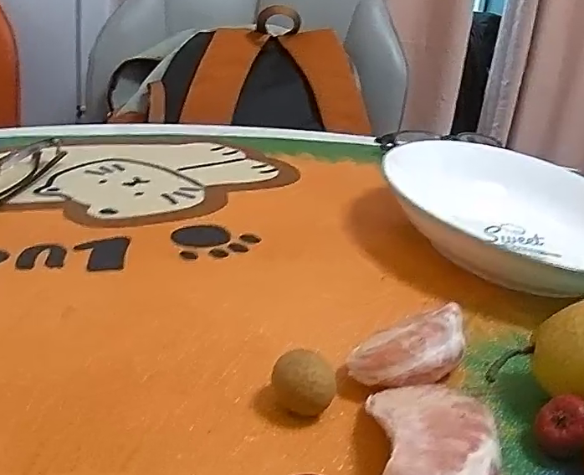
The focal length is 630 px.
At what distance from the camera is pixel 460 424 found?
0.204 m

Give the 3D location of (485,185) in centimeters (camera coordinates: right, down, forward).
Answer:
(14.9, -4.4, 46.9)

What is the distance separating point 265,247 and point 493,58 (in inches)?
62.15

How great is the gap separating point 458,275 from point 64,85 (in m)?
0.923

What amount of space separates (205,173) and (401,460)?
32.8 cm

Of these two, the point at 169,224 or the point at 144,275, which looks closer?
the point at 144,275

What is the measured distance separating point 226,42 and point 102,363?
2.200 ft

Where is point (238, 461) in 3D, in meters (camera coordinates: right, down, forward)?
(-0.020, 0.082, 0.219)

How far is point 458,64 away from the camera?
161.1cm

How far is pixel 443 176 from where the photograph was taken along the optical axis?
45.7 cm

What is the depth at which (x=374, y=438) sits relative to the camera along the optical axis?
0.237 meters

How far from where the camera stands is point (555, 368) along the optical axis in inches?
9.75

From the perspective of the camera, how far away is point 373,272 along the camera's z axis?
0.359 meters

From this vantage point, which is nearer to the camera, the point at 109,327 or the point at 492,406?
the point at 492,406

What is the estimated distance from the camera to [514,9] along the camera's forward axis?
1.577 m

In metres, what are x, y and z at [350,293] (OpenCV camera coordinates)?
(0.032, 0.030, 0.335)

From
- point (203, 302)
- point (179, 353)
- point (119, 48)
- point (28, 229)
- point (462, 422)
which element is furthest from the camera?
point (119, 48)

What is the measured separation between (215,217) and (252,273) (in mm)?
73

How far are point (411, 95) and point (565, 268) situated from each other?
1429 millimetres

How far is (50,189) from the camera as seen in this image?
42.5 centimetres

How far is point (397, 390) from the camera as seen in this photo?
0.247 m

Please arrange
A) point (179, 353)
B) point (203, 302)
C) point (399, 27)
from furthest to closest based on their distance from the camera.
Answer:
point (399, 27)
point (203, 302)
point (179, 353)

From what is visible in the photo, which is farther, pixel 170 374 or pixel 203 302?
pixel 203 302
